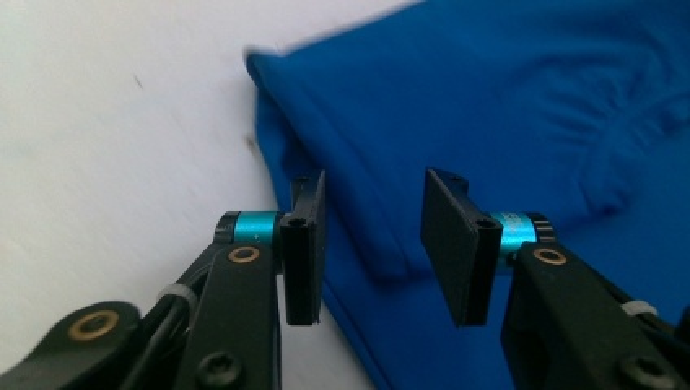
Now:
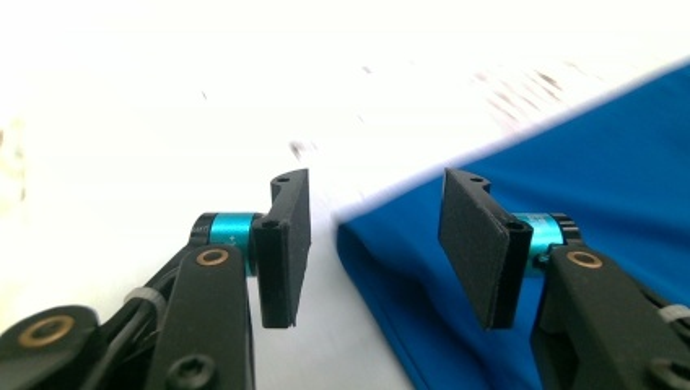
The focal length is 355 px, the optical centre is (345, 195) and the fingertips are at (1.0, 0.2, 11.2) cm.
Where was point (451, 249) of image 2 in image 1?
[431, 247]
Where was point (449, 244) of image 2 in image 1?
[429, 242]
